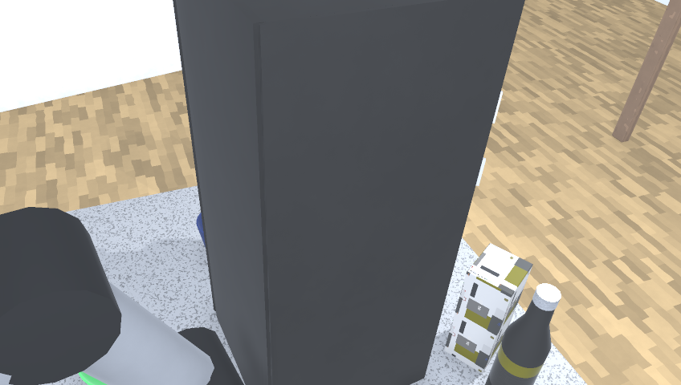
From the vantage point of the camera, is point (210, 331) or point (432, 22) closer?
point (432, 22)

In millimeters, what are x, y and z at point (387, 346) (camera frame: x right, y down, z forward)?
(62, 205, 727)

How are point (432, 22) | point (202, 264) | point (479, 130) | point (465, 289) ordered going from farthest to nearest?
1. point (202, 264)
2. point (465, 289)
3. point (479, 130)
4. point (432, 22)

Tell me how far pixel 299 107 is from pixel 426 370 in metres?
0.54

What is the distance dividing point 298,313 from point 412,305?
172 mm

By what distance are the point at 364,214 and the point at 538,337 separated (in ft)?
1.06

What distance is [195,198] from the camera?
1.14 meters

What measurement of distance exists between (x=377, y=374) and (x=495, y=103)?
41.7 centimetres

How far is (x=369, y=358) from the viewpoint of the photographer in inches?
28.45

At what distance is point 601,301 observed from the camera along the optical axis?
7.191 feet

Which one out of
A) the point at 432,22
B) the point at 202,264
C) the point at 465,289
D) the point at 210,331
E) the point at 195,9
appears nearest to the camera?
the point at 432,22

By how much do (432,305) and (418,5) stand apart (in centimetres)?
41.6

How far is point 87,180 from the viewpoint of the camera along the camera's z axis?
261.0 centimetres

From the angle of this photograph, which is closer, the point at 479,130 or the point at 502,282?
the point at 479,130

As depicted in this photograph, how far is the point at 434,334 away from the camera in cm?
77.0

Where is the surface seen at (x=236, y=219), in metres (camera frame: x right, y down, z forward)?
(-0.110, 0.029, 0.582)

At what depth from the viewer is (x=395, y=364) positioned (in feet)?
2.52

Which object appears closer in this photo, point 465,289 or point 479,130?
point 479,130

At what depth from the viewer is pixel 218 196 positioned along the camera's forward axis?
2.106ft

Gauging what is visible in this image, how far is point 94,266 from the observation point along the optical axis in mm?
470

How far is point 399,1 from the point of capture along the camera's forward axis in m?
0.43

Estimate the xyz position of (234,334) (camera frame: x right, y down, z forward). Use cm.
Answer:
(-15.3, 20.4, 78.8)

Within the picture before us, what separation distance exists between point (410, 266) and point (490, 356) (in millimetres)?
296
